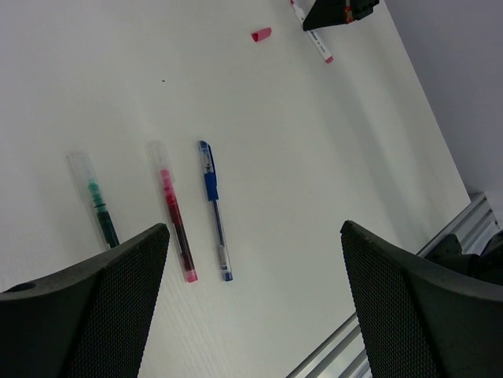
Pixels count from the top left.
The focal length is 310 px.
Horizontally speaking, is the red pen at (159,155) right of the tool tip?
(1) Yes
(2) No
2
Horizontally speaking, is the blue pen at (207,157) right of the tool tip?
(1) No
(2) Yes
1
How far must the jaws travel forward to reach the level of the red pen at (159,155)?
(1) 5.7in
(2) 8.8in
1
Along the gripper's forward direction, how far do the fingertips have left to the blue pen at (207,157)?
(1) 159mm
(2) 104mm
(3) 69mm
1
